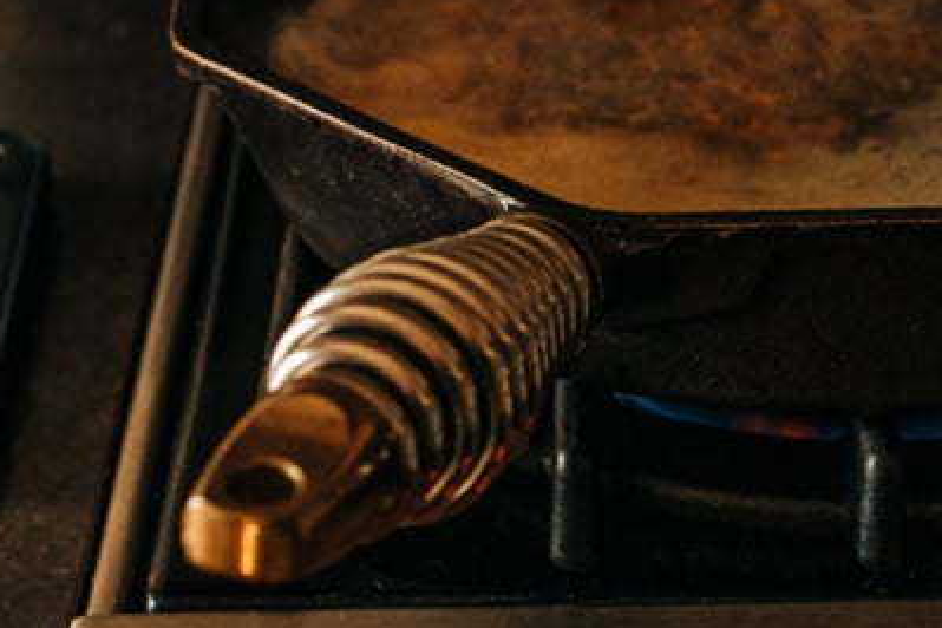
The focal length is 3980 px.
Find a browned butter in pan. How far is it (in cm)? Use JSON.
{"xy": [829, 48], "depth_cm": 92.4}
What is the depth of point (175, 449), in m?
0.85
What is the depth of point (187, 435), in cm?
85.5
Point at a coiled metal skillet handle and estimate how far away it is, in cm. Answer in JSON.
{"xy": [393, 397], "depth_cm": 71.4}
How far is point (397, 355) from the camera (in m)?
0.72
